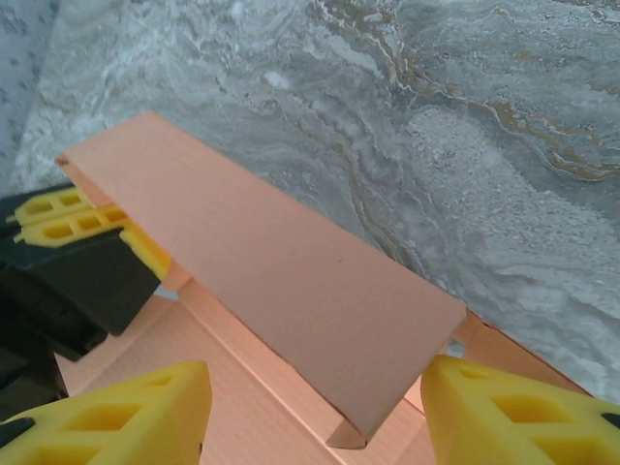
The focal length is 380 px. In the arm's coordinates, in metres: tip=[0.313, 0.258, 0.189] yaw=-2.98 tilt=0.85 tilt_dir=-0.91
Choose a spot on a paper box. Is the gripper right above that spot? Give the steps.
Paper box: pixel (317, 333)
Spot straight below the gripper: (445, 352)
Gap right in the image ≈ 0.006 m (measured in the arm's xy plane; from this camera angle, the point appears left of the landing spot)
Gap up in the image ≈ 0.010 m
Image right, in the arm's axes = (cos(yaw), sin(yaw)) = (cos(-2.98), sin(-2.98)) = (-0.987, -0.161)
Image up, in the arm's axes = (-sin(yaw), cos(yaw)) = (0.161, -0.987)
Move = gap right × image right + gap up × image up = 0.006 × (-0.987, -0.161) + 0.010 × (0.161, -0.987) = (-0.004, -0.011) m
Target = tip + move = (0.313, 0.258) + (-0.004, -0.011) = (0.309, 0.247) m
Length of the move = √((-0.004)² + (-0.011)²) = 0.012 m
Lined up (within 0.02 m)? 0.012 < 0.02, so yes
